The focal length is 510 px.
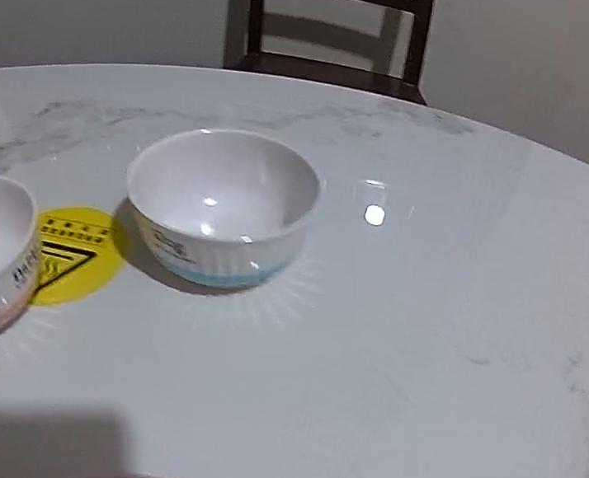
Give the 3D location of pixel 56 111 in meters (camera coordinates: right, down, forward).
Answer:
(-0.229, -0.142, 0.470)

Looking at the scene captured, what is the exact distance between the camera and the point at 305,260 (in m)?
0.345

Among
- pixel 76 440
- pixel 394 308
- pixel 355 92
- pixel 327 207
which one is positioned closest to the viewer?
pixel 76 440

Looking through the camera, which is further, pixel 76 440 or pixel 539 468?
pixel 539 468

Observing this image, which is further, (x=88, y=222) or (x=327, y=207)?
(x=327, y=207)

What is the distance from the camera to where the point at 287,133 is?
46.9 cm

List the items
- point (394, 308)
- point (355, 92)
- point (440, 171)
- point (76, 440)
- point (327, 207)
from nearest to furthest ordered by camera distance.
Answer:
point (76, 440), point (394, 308), point (327, 207), point (440, 171), point (355, 92)

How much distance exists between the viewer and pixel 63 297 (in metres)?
0.292

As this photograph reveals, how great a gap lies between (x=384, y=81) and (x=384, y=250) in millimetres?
722

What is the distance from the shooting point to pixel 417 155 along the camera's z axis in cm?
47.8

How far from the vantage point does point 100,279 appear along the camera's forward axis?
0.307m

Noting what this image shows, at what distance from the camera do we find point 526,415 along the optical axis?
282 millimetres

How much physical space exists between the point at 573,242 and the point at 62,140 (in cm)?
47.7

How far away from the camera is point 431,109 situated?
0.566m

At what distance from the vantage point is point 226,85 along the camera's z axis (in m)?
0.535

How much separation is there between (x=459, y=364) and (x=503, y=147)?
12.82 inches

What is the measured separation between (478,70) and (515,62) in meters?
0.098

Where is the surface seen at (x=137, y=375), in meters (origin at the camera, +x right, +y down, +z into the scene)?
(-0.085, 0.074, 0.259)

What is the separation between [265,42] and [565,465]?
3.368 ft

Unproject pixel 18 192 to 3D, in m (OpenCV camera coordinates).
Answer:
(-0.163, -0.036, 0.276)

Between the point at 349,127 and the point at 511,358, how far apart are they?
27.1 cm

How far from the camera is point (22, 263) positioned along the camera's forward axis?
24.1 centimetres

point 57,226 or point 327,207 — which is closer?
point 57,226
